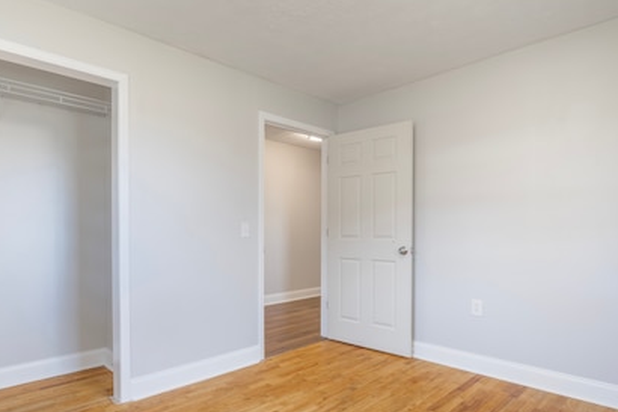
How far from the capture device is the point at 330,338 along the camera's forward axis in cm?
378

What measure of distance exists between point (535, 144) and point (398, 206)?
1.10 meters

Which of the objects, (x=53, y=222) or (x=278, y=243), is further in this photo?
(x=278, y=243)

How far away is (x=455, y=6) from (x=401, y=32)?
0.37m

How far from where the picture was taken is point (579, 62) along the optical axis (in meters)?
2.73

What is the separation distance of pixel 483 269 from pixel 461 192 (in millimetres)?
652

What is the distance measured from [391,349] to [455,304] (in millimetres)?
711

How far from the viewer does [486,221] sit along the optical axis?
305 cm

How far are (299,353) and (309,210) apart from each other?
320cm

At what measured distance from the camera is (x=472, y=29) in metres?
2.65

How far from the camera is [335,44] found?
110 inches

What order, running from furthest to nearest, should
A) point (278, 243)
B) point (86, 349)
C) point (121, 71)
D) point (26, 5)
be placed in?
1. point (278, 243)
2. point (86, 349)
3. point (121, 71)
4. point (26, 5)

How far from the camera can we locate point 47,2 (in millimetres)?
2150

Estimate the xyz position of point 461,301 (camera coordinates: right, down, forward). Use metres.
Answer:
(1.26, 0.81, 3.12)

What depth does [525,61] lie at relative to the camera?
2945 mm

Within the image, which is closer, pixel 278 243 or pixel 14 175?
pixel 14 175

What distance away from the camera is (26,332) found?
2585mm

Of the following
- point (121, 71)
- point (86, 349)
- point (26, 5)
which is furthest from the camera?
point (86, 349)

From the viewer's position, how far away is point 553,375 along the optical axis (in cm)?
264

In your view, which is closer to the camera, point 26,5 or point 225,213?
point 26,5

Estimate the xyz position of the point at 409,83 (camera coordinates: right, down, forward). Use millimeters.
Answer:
(896, -1098, 3553)

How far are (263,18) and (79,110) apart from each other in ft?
5.78

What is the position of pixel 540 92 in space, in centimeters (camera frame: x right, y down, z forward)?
(165, -80, 287)
